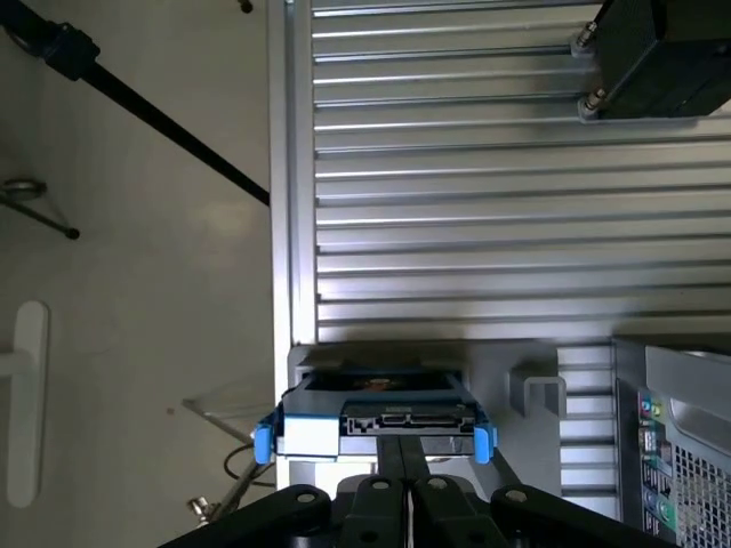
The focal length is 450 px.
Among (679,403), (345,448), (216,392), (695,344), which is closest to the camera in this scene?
(345,448)

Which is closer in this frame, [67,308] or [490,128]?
[490,128]

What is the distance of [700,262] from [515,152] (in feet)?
0.562

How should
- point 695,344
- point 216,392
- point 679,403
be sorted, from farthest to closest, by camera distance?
point 216,392, point 695,344, point 679,403

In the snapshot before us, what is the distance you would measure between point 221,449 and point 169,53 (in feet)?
3.643

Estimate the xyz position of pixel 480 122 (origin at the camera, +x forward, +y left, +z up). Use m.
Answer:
(0.367, -0.095, 0.128)

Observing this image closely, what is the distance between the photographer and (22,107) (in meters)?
1.276

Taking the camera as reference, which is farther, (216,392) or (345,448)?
(216,392)

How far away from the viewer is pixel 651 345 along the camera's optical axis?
297 mm

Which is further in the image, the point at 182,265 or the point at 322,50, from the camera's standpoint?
the point at 182,265

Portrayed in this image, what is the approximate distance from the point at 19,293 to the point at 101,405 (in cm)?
39.4

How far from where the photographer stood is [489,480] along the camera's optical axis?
263 millimetres

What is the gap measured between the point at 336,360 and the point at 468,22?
11.67 inches

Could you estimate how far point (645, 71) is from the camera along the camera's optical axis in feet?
0.954

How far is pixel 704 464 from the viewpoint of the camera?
268 mm

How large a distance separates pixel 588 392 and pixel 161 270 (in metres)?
1.153

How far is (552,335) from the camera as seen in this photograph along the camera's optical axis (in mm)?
360

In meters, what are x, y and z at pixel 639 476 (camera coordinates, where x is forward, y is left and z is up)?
(0.333, -0.206, -0.148)

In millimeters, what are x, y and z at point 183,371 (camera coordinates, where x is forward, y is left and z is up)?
(1220, 494, -252)

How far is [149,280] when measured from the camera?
1236 mm

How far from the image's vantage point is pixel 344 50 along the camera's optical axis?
0.375 m

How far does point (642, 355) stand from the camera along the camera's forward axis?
0.998ft

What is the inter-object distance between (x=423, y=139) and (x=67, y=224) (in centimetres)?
125.0
